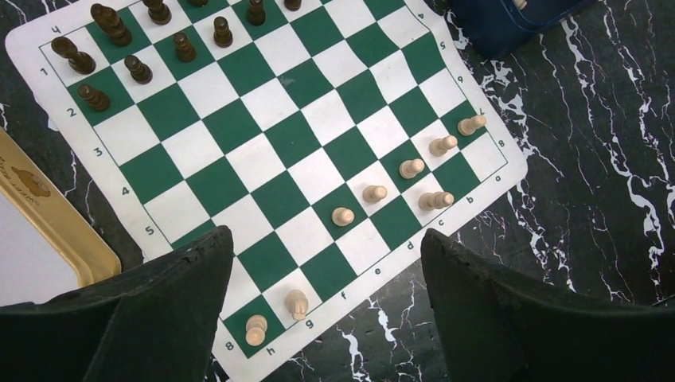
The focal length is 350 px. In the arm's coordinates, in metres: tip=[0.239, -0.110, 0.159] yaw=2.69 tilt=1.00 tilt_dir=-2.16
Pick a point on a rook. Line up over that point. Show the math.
Rook: pixel (80, 61)
Where the gripper would land: (293, 233)
Offset right in the image ~ -0.166 m
Offset up in the image ~ 0.131 m
Image right, in the arm's axes = (cos(yaw), sin(yaw)) = (cos(2.69), sin(2.69)) = (-0.900, 0.436)
Image up, in the arm's axes = (-sin(yaw), cos(yaw)) = (-0.436, -0.900)
Move = offset right * image right + offset up * image up = -0.166 * (-0.900, 0.436) + 0.131 * (-0.436, -0.900) = (0.092, -0.190) m
New position = tip + move = (0.239, -0.110) + (0.092, -0.190) = (0.331, -0.300) m
Length of the move = sqrt(0.092**2 + (-0.190)**2) = 0.211 m
Lined up to begin with (within 0.02 m)? 0.211 >= 0.02, so no
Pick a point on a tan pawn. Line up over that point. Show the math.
Tan pawn: pixel (256, 324)
Where the gripper would land: (293, 233)
Offset right in the image ~ -0.029 m
Offset up in the image ~ -0.071 m
Image right, in the arm's axes = (cos(yaw), sin(yaw)) = (cos(2.69), sin(2.69)) = (-0.900, 0.436)
Image up, in the arm's axes = (-sin(yaw), cos(yaw)) = (-0.436, -0.900)
Move = offset right * image right + offset up * image up = -0.029 * (-0.900, 0.436) + (-0.071) * (-0.436, -0.900) = (0.057, 0.051) m
New position = tip + move = (0.239, -0.110) + (0.057, 0.051) = (0.296, -0.059) m
Length of the move = sqrt(0.057**2 + 0.051**2) = 0.076 m
Lined up to begin with (within 0.02 m)? 0.076 >= 0.02, so no
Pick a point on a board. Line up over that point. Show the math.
Board: pixel (244, 145)
Where the gripper would land: (293, 233)
Offset right in the image ~ -0.042 m
Offset up in the image ~ 0.074 m
Image right, in the arm's axes = (cos(yaw), sin(yaw)) = (cos(2.69), sin(2.69)) = (-0.900, 0.436)
Image up, in the arm's axes = (-sin(yaw), cos(yaw)) = (-0.436, -0.900)
Move = offset right * image right + offset up * image up = -0.042 * (-0.900, 0.436) + 0.074 * (-0.436, -0.900) = (0.006, -0.085) m
New position = tip + move = (0.239, -0.110) + (0.006, -0.085) = (0.245, -0.195) m
Length of the move = sqrt(0.006**2 + (-0.085)**2) = 0.085 m
Lined up to begin with (within 0.02 m)? 0.085 >= 0.02, so no
